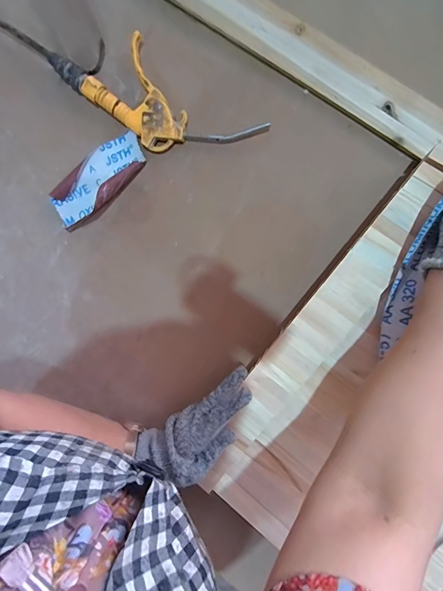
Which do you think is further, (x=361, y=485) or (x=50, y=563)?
(x=361, y=485)

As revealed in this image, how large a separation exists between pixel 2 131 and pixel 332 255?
467 millimetres

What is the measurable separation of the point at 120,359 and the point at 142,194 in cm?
22.6

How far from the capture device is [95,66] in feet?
1.337

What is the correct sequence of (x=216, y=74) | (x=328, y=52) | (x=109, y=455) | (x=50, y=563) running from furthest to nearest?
1. (x=216, y=74)
2. (x=328, y=52)
3. (x=109, y=455)
4. (x=50, y=563)

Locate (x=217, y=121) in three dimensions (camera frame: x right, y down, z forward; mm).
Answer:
(-5, -217, 413)

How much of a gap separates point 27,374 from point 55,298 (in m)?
0.128

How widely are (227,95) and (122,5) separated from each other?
0.157 m

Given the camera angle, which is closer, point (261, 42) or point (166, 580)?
point (166, 580)

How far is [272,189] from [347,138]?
9.6 cm

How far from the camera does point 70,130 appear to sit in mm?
439

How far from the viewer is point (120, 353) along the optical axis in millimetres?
465

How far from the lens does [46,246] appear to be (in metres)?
0.456

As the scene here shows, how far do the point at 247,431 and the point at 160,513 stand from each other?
185 millimetres

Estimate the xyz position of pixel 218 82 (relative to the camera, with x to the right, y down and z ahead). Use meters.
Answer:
(-0.003, -0.255, 0.397)

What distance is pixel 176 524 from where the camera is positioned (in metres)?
0.239

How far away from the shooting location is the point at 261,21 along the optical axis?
355 millimetres

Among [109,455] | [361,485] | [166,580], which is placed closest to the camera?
[166,580]

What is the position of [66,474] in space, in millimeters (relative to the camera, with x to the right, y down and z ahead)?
(-102, 118, 219)

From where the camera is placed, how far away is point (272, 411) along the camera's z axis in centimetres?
38.9

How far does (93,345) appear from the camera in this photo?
18.37 inches

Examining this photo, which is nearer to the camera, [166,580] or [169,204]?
[166,580]

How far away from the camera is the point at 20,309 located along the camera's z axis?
1.561 feet
